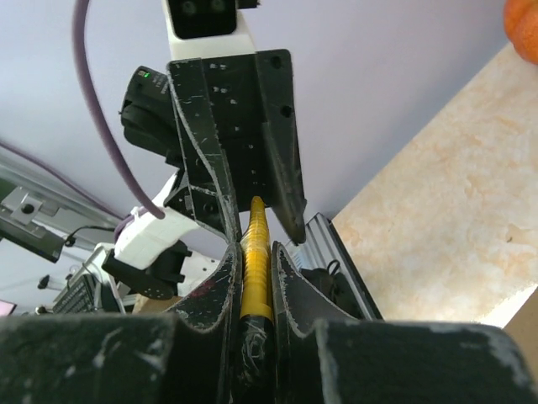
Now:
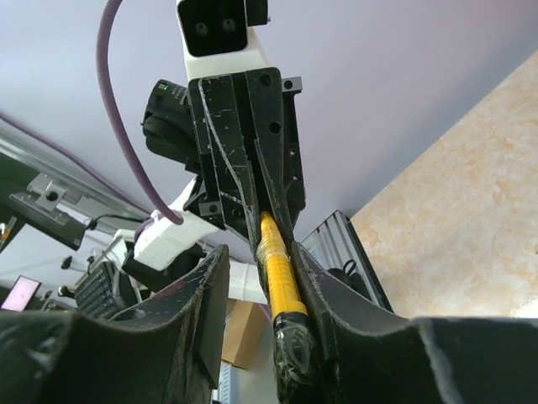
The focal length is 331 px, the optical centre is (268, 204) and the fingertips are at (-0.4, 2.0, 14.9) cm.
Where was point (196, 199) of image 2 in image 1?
[176, 194]
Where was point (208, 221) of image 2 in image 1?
[189, 217]
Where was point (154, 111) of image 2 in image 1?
[133, 99]
